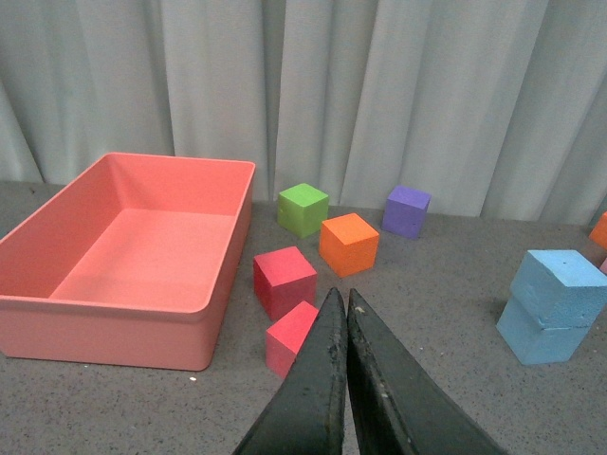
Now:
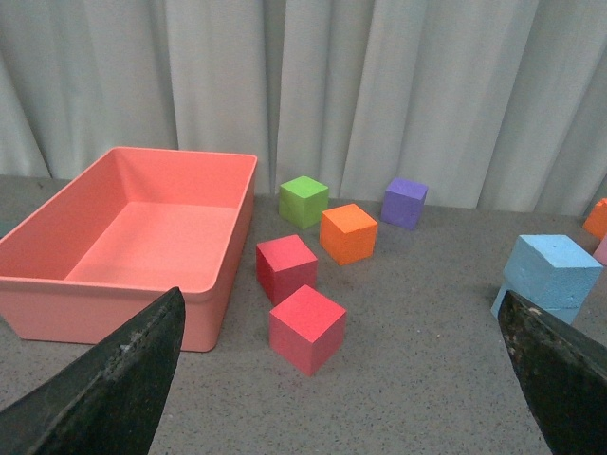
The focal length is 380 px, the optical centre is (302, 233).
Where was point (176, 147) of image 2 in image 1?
[173, 152]
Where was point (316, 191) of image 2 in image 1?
[315, 199]
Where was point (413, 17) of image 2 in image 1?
[418, 21]
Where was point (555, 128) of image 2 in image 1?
[562, 136]
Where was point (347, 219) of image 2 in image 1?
[348, 230]
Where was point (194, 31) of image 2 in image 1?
[191, 34]
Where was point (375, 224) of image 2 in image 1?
[376, 235]
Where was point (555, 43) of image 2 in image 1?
[563, 48]
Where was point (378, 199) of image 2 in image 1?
[380, 207]
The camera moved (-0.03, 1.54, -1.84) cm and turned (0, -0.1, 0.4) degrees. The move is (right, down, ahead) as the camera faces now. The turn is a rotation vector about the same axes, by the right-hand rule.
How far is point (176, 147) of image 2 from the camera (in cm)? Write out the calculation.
Match in image 1: (173, 152)
Lens distortion: small
With the camera's turn undone = (173, 152) rotated by (0, 0.1, -0.4) degrees = (173, 153)
Shift in y = 153 − 147 = 6 px, too small to triangulate
Depth by eye ≈ 72.8 cm
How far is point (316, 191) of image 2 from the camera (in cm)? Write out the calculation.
Match in image 1: (315, 199)
Lens distortion: small
With the camera's turn undone = (315, 199) rotated by (0, 0.1, -0.4) degrees = (315, 199)
Shift in y = 199 − 191 = 8 px, too small to triangulate
Depth by eye ≈ 62.7 cm
